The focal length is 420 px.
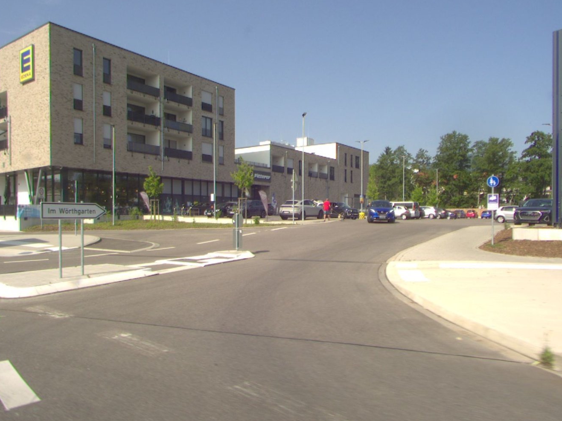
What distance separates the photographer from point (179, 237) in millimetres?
25615

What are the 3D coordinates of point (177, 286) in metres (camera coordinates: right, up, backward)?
(-2.50, -1.76, -10.09)

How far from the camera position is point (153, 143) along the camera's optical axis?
156 feet

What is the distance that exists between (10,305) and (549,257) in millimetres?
15156

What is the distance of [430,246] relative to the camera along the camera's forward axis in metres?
17.5

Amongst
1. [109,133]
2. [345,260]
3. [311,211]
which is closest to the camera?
[345,260]

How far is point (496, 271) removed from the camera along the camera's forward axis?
10.9 meters

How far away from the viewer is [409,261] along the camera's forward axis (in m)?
13.5

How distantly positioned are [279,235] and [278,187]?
40941mm

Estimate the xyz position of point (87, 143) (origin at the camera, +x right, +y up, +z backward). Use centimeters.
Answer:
(-1833, 610, -4000)

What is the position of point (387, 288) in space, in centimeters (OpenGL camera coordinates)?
(242, -171, -947)

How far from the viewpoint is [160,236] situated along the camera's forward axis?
26.6m

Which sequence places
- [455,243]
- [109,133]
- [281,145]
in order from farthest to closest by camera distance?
[281,145]
[109,133]
[455,243]

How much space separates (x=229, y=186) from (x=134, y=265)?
44778 mm

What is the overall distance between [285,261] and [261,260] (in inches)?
38.6

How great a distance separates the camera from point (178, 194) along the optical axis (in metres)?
51.0

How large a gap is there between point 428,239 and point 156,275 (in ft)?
45.3

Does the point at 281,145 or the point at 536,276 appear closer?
the point at 536,276

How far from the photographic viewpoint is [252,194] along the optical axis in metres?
65.0

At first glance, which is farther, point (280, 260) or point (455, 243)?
point (455, 243)

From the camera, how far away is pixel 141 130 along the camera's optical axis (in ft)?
153

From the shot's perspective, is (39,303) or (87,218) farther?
(87,218)

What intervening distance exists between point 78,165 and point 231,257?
29.5m
